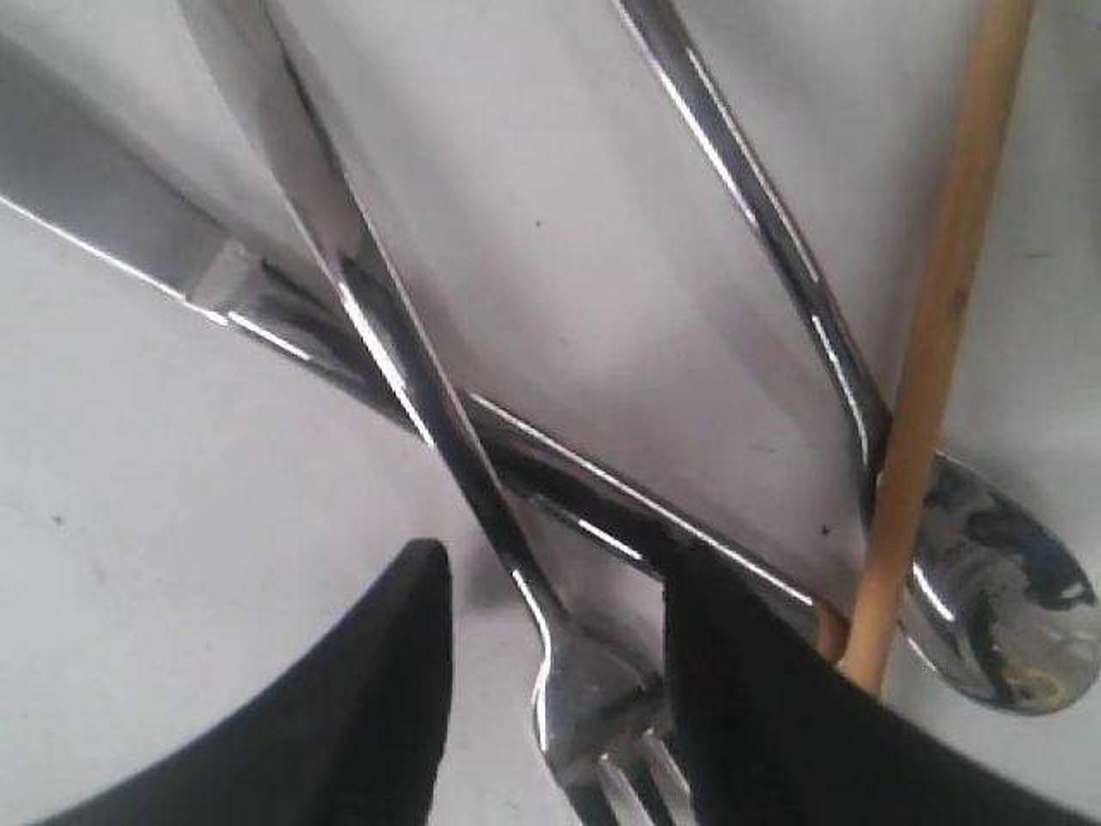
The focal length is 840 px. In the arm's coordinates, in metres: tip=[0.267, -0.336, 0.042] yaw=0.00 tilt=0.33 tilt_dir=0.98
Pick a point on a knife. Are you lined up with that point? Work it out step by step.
Knife: pixel (71, 176)
Where the gripper would land: (547, 579)
Gap right in the picture ~ -0.064 m
Gap up in the picture ~ 0.058 m
Picture right, in the arm's axes = (cos(yaw), sin(yaw)) = (cos(0.00), sin(0.00)) = (1.000, 0.000)
Picture up, in the arm's axes = (-sin(yaw), cos(yaw)) = (0.000, 1.000)
Move = gap right * picture right + gap up * picture up = -0.064 * (1.000, 0.000) + 0.058 * (0.000, 1.000) = (-0.064, 0.058) m
New position = tip + move = (0.267, -0.336) + (-0.064, 0.058) = (0.203, -0.278) m
Length of the move = sqrt((-0.064)**2 + 0.058**2) = 0.086 m
Lined up (within 0.02 m)? 0.086 >= 0.02, so no
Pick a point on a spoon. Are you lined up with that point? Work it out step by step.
Spoon: pixel (1000, 610)
Where the gripper would land: (547, 579)
Gap right in the picture ~ 0.061 m
Gap up in the picture ~ -0.002 m
Picture right, in the arm's axes = (cos(yaw), sin(yaw)) = (cos(0.00), sin(0.00)) = (1.000, 0.000)
Picture up, in the arm's axes = (-sin(yaw), cos(yaw)) = (0.000, 1.000)
Move = gap right * picture right + gap up * picture up = 0.061 * (1.000, 0.000) + (-0.002) * (0.000, 1.000) = (0.061, -0.002) m
New position = tip + move = (0.267, -0.336) + (0.061, -0.002) = (0.328, -0.338) m
Length of the move = sqrt(0.061**2 + (-0.002)**2) = 0.061 m
Lined up (within 0.02 m)? 0.061 >= 0.02, so no
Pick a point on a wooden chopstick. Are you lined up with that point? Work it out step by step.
Wooden chopstick: pixel (1003, 30)
Where the gripper would land: (547, 579)
Gap right in the picture ~ 0.066 m
Gap up in the picture ~ 0.081 m
Picture right, in the arm's axes = (cos(yaw), sin(yaw)) = (cos(0.00), sin(0.00)) = (1.000, 0.000)
Picture up, in the arm's axes = (-sin(yaw), cos(yaw)) = (0.000, 1.000)
Move = gap right * picture right + gap up * picture up = 0.066 * (1.000, 0.000) + 0.081 * (0.000, 1.000) = (0.066, 0.081) m
New position = tip + move = (0.267, -0.336) + (0.066, 0.081) = (0.333, -0.255) m
Length of the move = sqrt(0.066**2 + 0.081**2) = 0.104 m
Lined up (within 0.02 m)? 0.104 >= 0.02, so no
